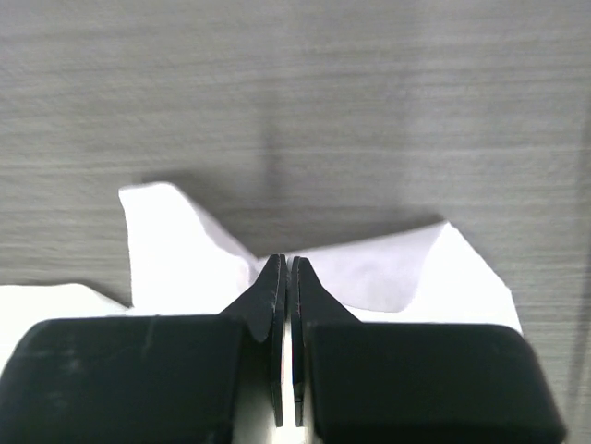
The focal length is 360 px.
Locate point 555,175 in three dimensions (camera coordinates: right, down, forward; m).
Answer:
(0.147, -0.026, 0.203)

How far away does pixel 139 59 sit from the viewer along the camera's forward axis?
0.206m

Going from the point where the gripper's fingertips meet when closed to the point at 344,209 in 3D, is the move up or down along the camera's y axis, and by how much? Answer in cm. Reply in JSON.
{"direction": "up", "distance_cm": 2.5}

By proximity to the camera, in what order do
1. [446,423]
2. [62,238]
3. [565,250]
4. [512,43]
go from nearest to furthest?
[446,423]
[512,43]
[565,250]
[62,238]

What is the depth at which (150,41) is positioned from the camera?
0.204 metres

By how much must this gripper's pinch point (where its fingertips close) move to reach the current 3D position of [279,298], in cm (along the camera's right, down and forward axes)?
(-0.2, 0.3, -5.1)

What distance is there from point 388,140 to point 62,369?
19.8 cm

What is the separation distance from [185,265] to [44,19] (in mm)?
162

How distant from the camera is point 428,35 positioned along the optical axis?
0.633 feet

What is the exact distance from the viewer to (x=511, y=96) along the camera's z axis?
7.72 inches

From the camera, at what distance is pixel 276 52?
0.200m

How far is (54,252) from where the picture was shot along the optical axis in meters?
0.236

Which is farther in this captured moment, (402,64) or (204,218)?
(204,218)

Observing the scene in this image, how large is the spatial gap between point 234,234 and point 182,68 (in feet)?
0.330

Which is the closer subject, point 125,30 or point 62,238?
point 125,30

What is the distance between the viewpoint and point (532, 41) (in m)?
0.190

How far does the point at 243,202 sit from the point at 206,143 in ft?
0.133

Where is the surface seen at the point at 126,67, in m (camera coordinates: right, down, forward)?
(-0.099, -0.089, 0.208)

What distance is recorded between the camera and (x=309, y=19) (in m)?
0.196

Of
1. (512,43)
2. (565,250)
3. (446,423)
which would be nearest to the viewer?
(446,423)

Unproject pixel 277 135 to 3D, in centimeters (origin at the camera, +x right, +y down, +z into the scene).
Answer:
(-1.1, -5.0, 21.0)

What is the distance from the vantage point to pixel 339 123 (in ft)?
0.675

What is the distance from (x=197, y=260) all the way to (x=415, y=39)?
0.576 ft

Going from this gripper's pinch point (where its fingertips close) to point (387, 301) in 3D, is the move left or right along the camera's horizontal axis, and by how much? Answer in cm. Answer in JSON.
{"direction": "right", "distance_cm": 5.8}

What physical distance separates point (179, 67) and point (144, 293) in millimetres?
140

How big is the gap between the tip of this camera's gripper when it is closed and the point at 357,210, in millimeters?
81
